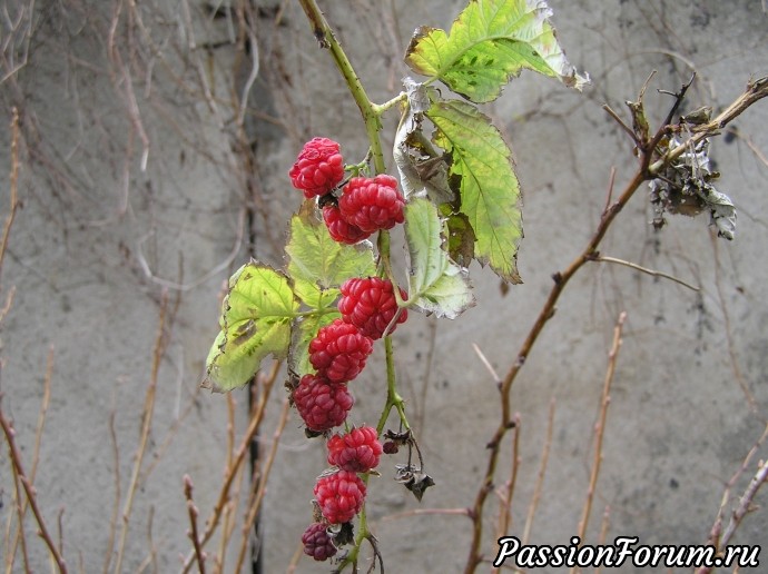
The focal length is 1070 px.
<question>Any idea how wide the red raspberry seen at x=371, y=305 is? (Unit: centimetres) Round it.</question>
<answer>2 cm</answer>
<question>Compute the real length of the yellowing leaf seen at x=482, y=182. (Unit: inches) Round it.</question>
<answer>2 in</answer>
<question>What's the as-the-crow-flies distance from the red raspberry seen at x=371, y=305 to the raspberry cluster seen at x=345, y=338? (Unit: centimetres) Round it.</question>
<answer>2 cm</answer>
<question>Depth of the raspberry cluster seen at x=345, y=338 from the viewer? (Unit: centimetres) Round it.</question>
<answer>31 cm</answer>
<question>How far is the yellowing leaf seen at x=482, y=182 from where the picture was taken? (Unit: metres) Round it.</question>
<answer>0.31 m</answer>
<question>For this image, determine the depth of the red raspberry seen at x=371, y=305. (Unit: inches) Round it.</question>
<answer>11 in</answer>
